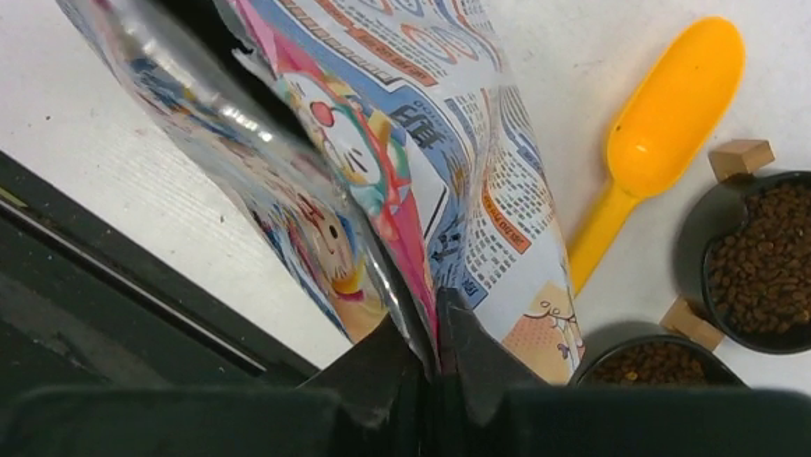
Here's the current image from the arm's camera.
Prompt: How far forward of the tool tip is the yellow scoop at (670,116), along the tool axis? Reply in plain English.
Response: 20.6 cm more.

Prompt: Give the horizontal offset in the image from the fingertips to the yellow scoop at (670,116). Reply in plain English.
Response: Maybe 15.3 cm right.

